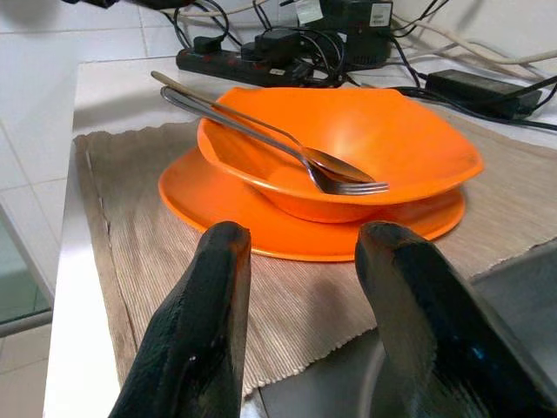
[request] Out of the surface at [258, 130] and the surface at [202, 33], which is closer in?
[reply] the surface at [258, 130]
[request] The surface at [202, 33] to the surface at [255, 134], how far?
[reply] 53.2 cm
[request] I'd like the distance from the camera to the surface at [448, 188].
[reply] 19.8 cm
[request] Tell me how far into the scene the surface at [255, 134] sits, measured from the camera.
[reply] 28.6 cm
